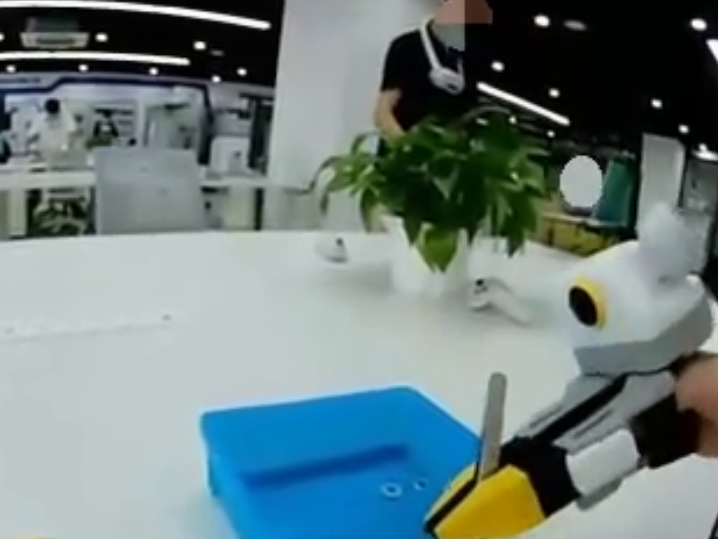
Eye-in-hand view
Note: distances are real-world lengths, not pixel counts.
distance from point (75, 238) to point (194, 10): 4.063 meters.
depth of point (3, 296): 0.559 meters.
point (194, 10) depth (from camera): 4.061 meters.
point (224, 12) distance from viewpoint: 4.201 meters.
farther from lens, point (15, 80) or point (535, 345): Point (15, 80).
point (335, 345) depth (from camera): 0.570 meters.
